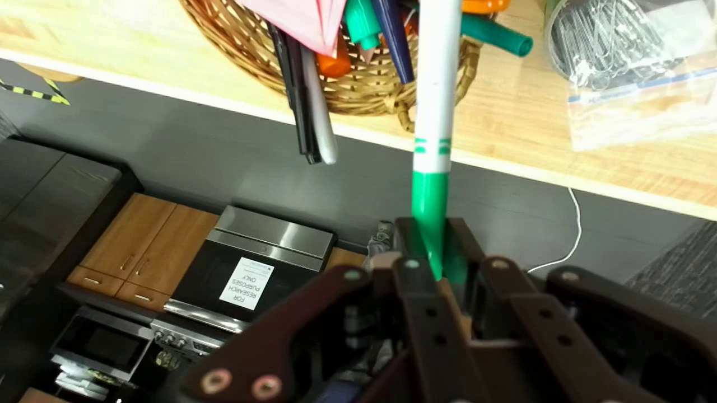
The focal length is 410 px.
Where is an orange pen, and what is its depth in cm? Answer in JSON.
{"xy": [334, 68], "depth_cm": 23.9}
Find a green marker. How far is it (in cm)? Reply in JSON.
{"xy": [439, 18], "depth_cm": 13.6}
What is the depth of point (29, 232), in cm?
236.3
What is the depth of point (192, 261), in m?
2.419
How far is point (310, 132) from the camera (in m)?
0.236
